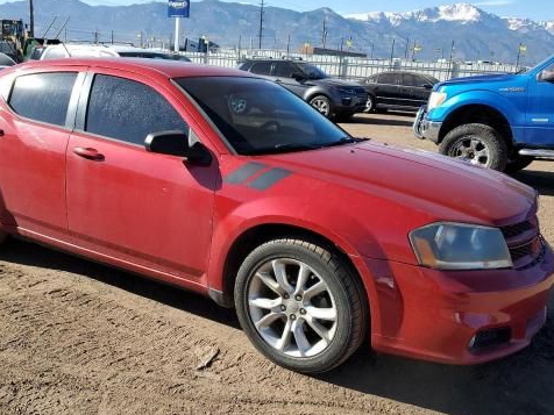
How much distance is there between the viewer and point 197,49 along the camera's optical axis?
169 feet

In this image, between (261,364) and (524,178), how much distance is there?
24.0 feet

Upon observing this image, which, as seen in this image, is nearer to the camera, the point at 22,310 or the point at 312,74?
the point at 22,310

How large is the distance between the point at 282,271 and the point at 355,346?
530 millimetres

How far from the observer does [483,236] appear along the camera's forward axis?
3004mm

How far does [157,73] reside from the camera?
3872 millimetres

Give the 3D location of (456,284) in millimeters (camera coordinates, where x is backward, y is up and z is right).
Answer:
(-2874, -354, 826)

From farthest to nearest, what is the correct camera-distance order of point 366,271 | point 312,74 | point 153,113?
1. point 312,74
2. point 153,113
3. point 366,271

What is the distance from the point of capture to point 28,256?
4806mm

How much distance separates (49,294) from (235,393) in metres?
1.73

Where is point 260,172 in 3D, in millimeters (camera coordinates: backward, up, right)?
(-3325, 188, -92)

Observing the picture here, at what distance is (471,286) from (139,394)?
1.67m

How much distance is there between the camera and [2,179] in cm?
430

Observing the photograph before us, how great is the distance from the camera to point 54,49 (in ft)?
42.7

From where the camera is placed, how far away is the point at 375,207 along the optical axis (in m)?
3.02

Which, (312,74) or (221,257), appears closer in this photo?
(221,257)

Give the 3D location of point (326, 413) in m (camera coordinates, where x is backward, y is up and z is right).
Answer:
(-2.94, -0.98, 0.24)

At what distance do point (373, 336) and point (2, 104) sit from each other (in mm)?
3149

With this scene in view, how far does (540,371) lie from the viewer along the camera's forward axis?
3.48m

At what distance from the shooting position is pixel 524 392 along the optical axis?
3.26 meters

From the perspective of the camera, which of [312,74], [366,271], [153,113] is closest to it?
[366,271]

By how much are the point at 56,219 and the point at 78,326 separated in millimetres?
802
